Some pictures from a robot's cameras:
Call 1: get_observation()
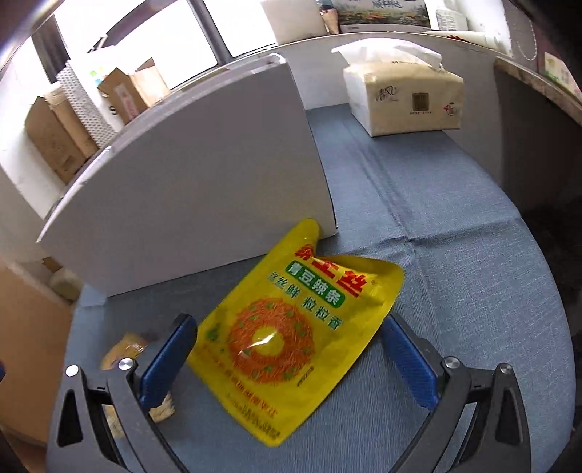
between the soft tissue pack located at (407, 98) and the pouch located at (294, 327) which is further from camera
soft tissue pack
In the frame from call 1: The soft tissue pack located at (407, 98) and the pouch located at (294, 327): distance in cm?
24.9
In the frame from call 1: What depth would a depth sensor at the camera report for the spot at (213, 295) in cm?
16.2
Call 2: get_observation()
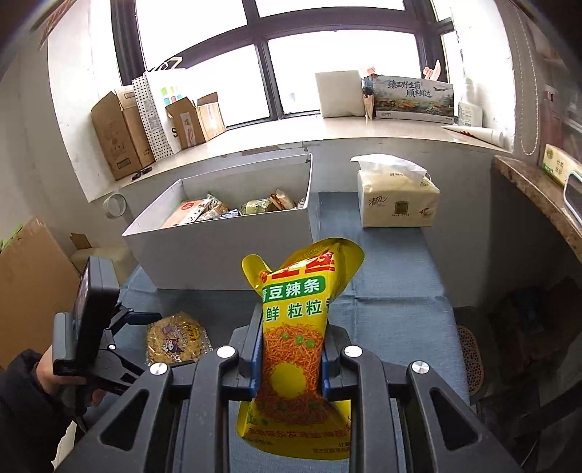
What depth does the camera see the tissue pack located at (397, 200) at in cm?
32.2
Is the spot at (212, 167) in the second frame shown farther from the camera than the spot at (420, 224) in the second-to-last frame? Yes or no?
Yes
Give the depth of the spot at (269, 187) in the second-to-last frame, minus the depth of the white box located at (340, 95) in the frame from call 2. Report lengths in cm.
-50.2
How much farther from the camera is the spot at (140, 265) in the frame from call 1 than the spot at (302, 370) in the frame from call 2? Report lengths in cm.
8.5
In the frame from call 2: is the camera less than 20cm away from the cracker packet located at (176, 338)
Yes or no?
No
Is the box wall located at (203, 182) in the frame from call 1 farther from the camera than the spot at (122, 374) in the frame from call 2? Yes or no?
No
